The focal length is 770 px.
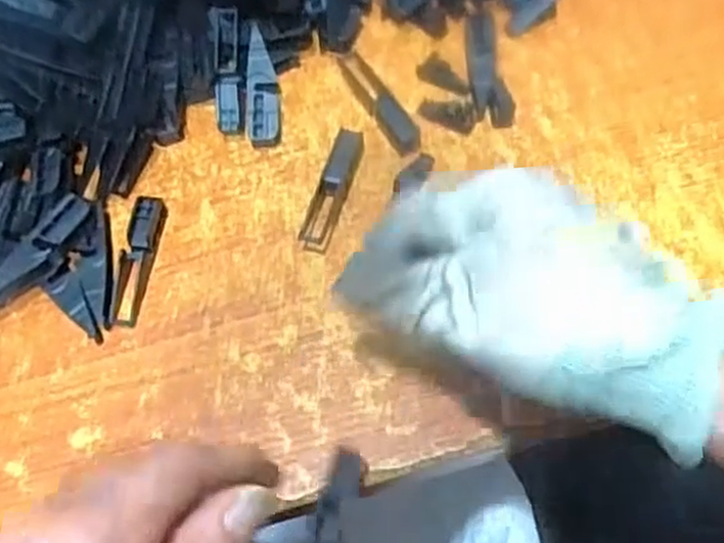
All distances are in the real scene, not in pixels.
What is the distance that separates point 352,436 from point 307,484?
0.091 ft

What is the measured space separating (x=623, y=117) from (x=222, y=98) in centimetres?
21.0

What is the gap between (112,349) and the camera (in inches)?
14.13

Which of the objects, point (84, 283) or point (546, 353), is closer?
point (546, 353)

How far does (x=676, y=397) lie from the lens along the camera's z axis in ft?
0.764

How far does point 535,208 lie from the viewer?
25.7 centimetres

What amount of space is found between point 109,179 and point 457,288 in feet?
0.689

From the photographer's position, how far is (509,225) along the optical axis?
25.8cm

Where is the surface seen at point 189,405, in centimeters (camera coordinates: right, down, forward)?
(-7.8, 6.0, 34.6)

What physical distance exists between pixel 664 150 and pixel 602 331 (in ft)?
0.601

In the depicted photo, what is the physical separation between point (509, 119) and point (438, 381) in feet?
0.490

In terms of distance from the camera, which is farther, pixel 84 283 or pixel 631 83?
pixel 631 83

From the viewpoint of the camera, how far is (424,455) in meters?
0.330

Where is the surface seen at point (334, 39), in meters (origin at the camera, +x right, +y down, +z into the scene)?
(-0.015, -0.129, 0.425)

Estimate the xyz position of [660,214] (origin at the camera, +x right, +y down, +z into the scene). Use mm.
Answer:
(144, -28, 374)

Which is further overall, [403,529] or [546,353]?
[403,529]

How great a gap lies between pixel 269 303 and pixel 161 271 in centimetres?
5.8

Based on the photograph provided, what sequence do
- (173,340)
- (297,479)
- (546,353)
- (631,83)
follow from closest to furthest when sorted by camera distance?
(546,353) → (297,479) → (173,340) → (631,83)

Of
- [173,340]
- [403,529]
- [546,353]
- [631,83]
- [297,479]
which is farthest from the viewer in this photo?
[403,529]

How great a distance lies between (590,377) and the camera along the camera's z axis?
245mm

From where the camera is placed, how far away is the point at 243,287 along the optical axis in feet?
1.215

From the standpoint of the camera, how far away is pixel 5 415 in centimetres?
34.8

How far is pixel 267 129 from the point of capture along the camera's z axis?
40.0 cm
